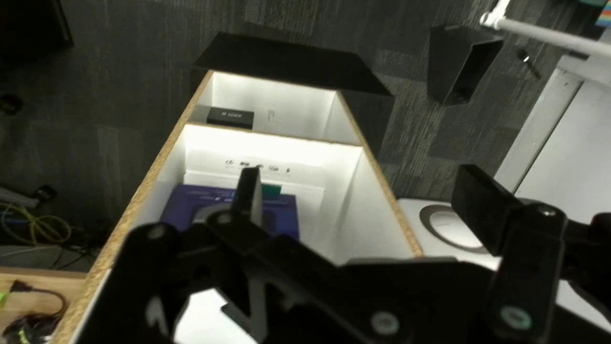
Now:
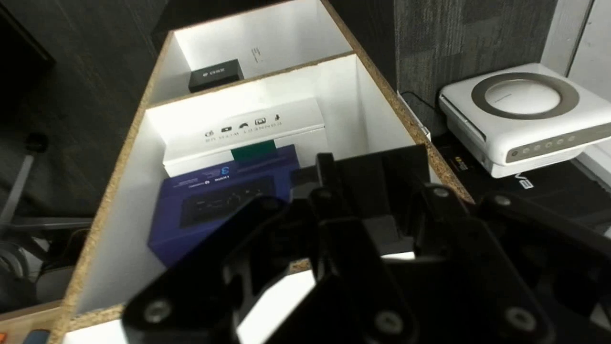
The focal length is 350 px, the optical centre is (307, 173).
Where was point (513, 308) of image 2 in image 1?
on the gripper
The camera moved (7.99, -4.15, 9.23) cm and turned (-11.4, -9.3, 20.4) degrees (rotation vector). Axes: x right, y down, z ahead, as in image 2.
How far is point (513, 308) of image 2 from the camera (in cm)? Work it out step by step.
In image 1: it moves with the camera, so can't triangulate
Estimated depth: about 7.3 cm
